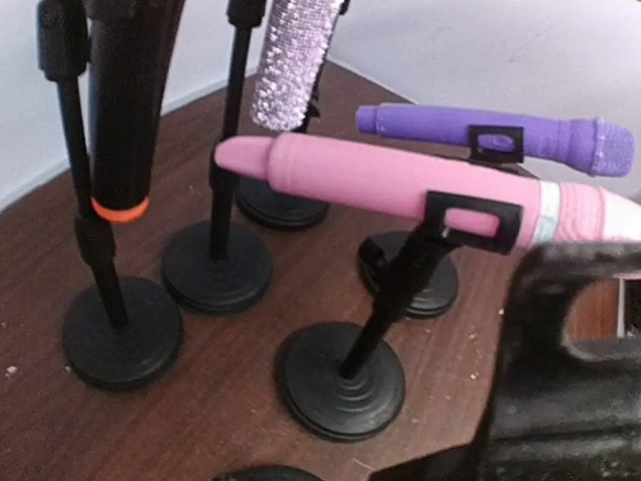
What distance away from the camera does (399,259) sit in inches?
9.45

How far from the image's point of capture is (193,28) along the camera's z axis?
0.559 m

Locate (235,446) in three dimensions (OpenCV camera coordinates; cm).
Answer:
(-6.9, 15.8, 30.3)

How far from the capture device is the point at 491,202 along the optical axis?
0.182 metres

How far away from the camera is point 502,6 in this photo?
2.089 feet

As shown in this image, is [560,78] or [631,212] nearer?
[631,212]

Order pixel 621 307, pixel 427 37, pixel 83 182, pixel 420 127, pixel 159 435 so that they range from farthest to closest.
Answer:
pixel 427 37 → pixel 621 307 → pixel 420 127 → pixel 159 435 → pixel 83 182

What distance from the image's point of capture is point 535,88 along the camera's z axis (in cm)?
68.3

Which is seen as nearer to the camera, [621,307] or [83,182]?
[83,182]

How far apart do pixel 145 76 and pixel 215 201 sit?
0.191 meters

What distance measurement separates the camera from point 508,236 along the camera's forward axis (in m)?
0.185

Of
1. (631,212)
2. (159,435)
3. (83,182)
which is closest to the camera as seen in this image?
(631,212)

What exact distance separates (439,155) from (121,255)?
1.608ft

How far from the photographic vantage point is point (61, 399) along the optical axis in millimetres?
291

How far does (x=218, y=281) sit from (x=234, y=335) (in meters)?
0.052

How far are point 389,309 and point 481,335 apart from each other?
8.68 inches

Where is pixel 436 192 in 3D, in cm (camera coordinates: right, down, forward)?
(5.2, -2.2, 18.7)

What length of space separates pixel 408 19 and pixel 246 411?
74.0cm

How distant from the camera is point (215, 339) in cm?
36.2

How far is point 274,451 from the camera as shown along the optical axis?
307 mm

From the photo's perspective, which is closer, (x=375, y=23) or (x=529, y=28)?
(x=529, y=28)

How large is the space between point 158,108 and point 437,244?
0.150 m

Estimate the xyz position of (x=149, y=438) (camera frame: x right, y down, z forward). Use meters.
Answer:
(-0.136, 0.149, 0.290)
